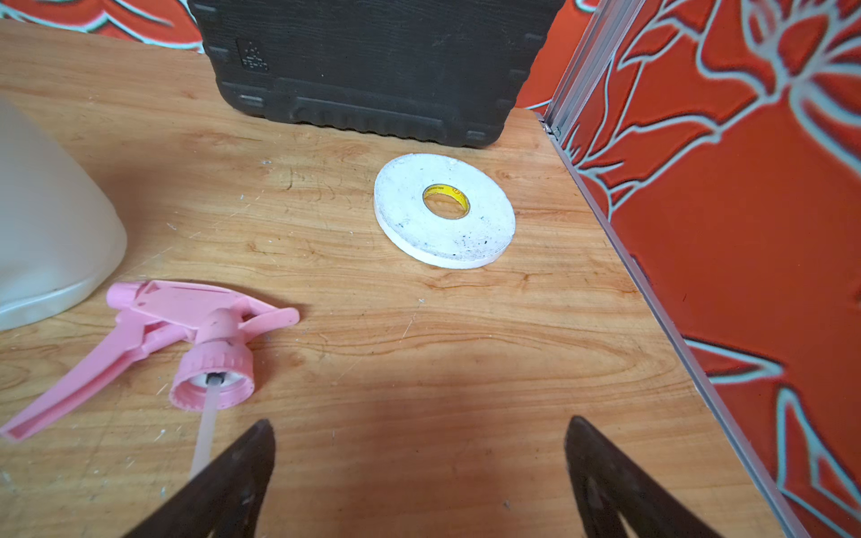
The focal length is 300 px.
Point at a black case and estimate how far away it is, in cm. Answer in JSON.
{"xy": [402, 68], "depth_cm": 25.1}
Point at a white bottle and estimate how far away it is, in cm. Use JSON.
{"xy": [67, 227], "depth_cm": 14.2}
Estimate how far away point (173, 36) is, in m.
0.355
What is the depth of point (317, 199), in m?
0.240
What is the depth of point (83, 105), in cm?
24.9
